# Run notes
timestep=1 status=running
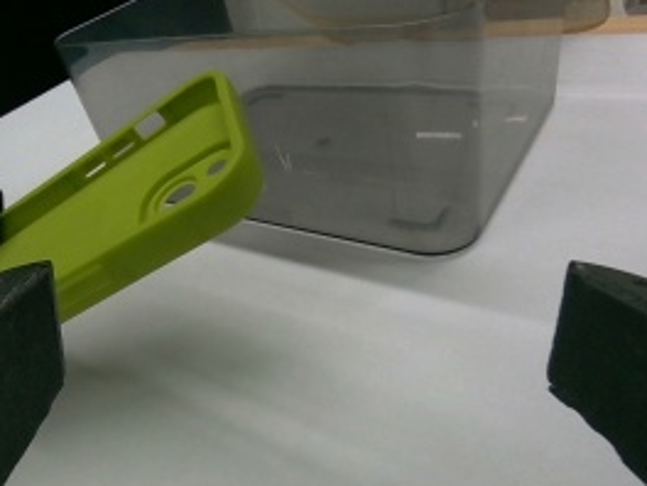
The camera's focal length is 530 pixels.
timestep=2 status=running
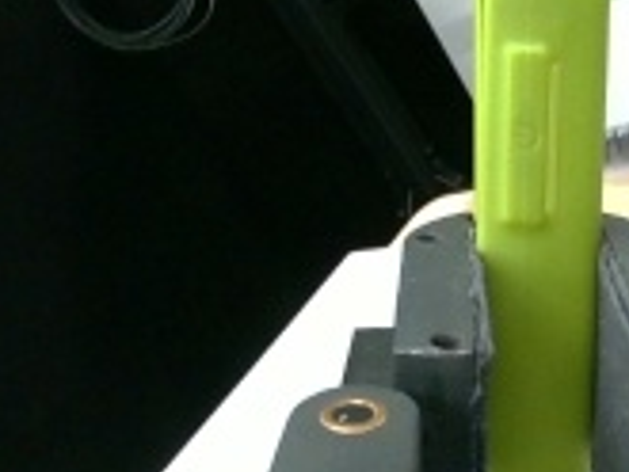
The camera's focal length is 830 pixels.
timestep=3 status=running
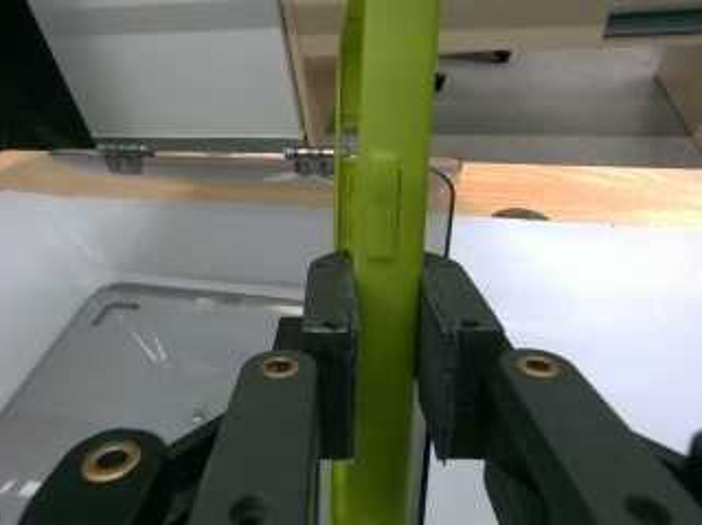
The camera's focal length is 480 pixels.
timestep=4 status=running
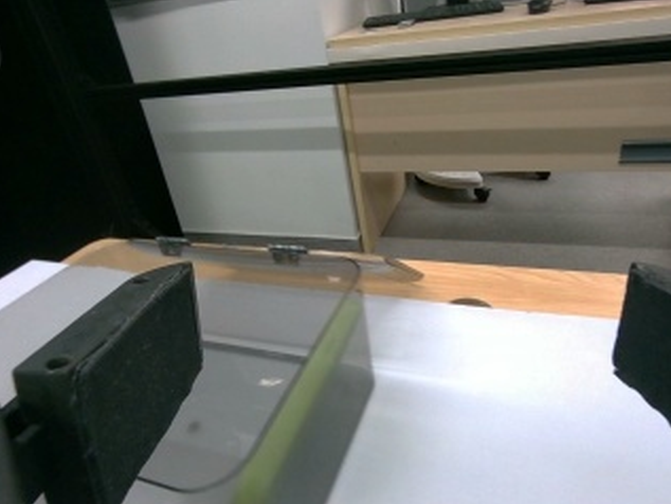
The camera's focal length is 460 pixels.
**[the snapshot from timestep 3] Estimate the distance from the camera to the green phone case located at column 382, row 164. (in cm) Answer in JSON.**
{"estimate_cm": 9}

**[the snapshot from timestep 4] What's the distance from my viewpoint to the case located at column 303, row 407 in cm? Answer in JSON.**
{"estimate_cm": 23}

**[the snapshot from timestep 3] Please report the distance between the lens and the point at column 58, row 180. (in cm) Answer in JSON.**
{"estimate_cm": 26}

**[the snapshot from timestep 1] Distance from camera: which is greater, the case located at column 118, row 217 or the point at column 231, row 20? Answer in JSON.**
{"estimate": "point at column 231, row 20"}

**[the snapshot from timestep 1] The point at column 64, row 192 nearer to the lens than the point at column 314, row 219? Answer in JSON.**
{"estimate": true}

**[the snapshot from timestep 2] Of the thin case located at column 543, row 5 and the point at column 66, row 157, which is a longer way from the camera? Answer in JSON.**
{"estimate": "point at column 66, row 157"}

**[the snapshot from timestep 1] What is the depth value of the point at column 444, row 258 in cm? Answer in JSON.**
{"estimate_cm": 23}

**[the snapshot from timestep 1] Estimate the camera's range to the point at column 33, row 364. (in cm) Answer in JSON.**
{"estimate_cm": 7}

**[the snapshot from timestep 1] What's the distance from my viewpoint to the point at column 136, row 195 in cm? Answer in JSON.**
{"estimate_cm": 16}

